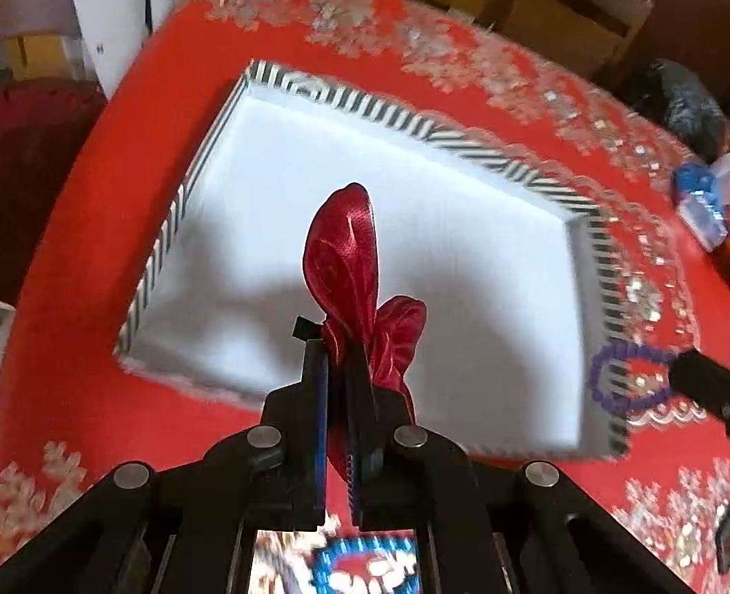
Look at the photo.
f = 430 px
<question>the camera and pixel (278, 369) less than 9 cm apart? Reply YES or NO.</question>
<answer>NO</answer>
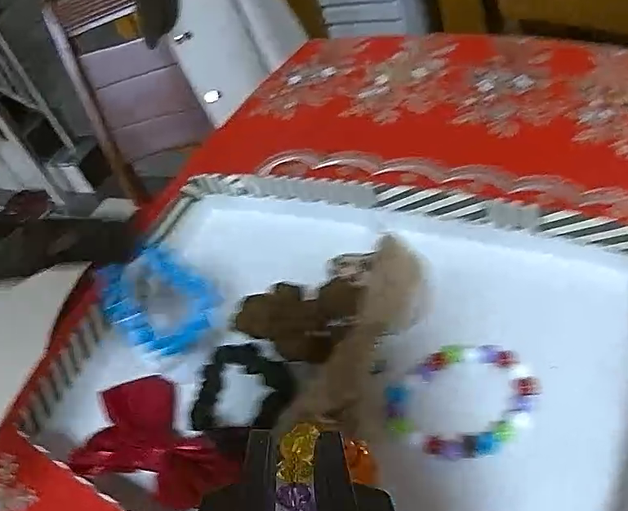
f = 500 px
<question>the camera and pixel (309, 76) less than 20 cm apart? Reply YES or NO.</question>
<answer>NO</answer>
